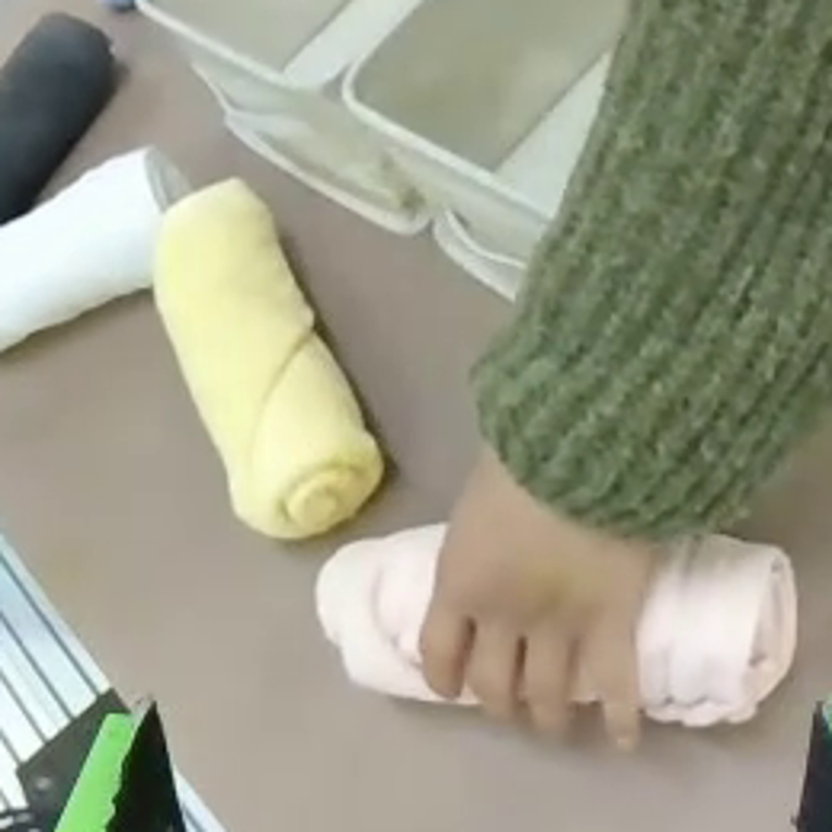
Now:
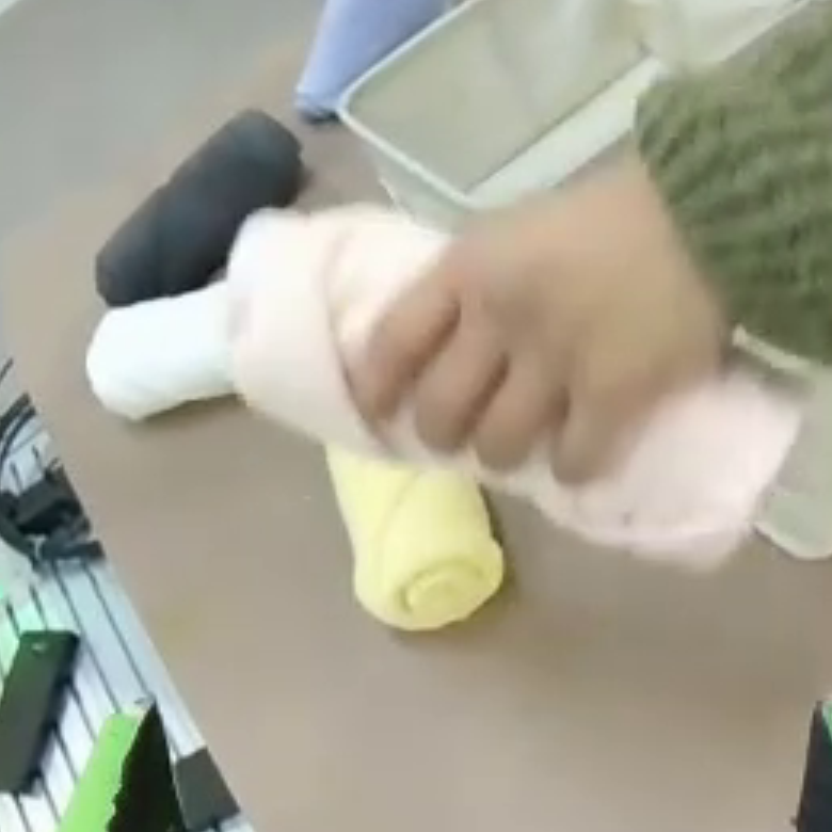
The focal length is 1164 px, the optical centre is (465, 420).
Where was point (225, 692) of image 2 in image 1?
[123, 632]
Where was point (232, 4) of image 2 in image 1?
out of view
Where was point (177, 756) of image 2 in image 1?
[95, 694]
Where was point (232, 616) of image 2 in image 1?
[115, 550]
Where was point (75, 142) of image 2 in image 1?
out of view
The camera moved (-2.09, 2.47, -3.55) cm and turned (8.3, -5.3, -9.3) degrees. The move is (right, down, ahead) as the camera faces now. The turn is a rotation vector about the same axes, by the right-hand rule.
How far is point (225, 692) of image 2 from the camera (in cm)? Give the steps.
In image 1: (123, 632)
Lens distortion: too large to triangulate
Depth ≈ 70.7 cm
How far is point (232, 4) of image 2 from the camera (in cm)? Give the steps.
In image 1: out of view, so can't triangulate
Depth ≈ 322.2 cm
